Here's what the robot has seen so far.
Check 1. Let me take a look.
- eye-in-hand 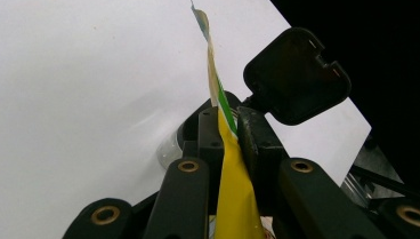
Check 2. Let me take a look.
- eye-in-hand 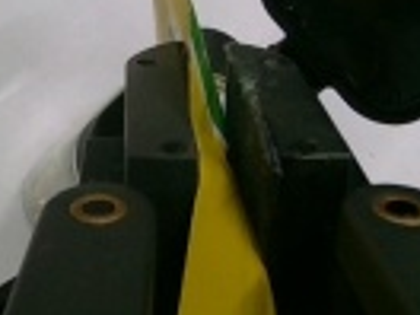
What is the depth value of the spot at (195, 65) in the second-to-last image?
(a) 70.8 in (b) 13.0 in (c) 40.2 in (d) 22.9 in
(b) 13.0 in

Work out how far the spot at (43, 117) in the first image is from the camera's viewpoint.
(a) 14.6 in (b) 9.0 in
(b) 9.0 in

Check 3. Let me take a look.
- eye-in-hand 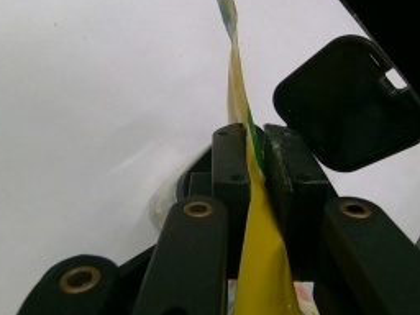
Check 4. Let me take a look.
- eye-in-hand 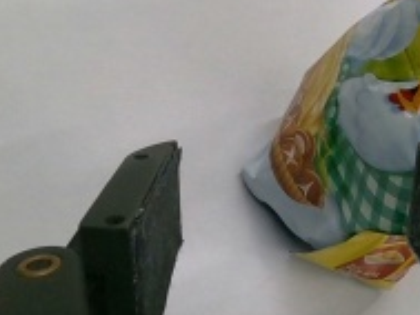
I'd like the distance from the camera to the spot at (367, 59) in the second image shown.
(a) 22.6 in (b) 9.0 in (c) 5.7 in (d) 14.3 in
(b) 9.0 in

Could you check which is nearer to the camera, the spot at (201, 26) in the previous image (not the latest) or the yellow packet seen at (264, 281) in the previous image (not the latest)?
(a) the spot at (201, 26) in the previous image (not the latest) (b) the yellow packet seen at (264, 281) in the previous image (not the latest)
(b) the yellow packet seen at (264, 281) in the previous image (not the latest)

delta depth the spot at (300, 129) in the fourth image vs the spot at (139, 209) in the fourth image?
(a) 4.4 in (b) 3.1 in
(b) 3.1 in

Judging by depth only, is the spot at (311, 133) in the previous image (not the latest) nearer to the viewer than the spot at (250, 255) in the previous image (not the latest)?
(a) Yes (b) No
(b) No

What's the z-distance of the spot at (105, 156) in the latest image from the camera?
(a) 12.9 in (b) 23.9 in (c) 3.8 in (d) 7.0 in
(d) 7.0 in

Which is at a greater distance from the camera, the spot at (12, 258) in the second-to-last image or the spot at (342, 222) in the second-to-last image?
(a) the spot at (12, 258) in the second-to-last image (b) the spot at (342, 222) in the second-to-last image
(a) the spot at (12, 258) in the second-to-last image

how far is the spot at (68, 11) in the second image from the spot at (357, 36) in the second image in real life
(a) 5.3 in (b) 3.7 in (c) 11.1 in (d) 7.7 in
(a) 5.3 in

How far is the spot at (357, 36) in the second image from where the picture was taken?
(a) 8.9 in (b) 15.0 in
(a) 8.9 in

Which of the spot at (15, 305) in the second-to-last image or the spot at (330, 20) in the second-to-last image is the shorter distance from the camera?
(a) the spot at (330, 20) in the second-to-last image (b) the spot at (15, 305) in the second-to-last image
(b) the spot at (15, 305) in the second-to-last image

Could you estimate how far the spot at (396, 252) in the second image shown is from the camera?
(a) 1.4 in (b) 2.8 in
(b) 2.8 in

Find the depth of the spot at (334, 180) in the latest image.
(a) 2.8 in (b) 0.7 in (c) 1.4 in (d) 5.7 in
(d) 5.7 in

